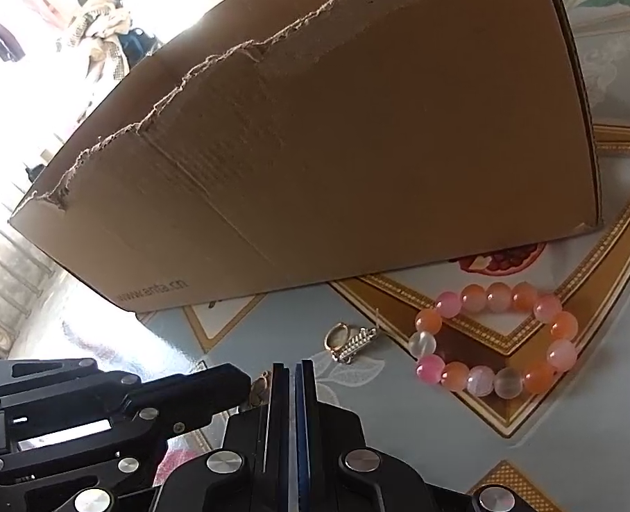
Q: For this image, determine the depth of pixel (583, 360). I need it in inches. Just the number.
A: 4.4
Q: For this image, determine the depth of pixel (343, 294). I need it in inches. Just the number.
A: 7.5
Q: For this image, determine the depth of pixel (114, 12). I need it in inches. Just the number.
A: 70.2
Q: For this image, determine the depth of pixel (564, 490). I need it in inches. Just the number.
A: 3.6
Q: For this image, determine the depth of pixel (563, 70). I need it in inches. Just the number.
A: 3.7
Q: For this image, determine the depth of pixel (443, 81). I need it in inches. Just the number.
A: 4.2
